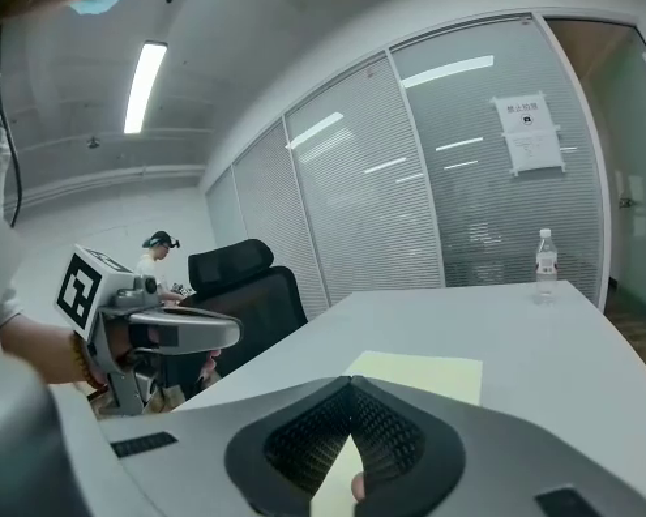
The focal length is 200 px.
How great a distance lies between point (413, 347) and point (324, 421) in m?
0.441

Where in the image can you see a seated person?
(159, 248)

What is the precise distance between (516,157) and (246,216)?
8.680ft

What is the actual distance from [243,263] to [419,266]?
108.6 cm

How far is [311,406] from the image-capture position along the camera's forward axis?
0.070 meters

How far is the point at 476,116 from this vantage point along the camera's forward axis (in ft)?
2.738

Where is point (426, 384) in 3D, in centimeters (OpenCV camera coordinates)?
(15.3, 19.1, 23.7)

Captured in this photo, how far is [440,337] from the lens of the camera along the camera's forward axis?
0.426 meters

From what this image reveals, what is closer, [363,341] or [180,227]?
[363,341]

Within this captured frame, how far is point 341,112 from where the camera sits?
139.9 cm

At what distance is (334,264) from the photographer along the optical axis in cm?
172.9

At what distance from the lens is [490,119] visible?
0.789 metres

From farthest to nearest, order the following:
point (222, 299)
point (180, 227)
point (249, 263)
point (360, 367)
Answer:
1. point (180, 227)
2. point (249, 263)
3. point (222, 299)
4. point (360, 367)

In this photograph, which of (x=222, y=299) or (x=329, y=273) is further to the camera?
(x=329, y=273)

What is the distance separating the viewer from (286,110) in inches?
66.96

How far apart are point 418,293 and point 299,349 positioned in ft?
1.800

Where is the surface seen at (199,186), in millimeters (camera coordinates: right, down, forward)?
(-2196, -1303, 3258)

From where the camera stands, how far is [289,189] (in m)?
1.899
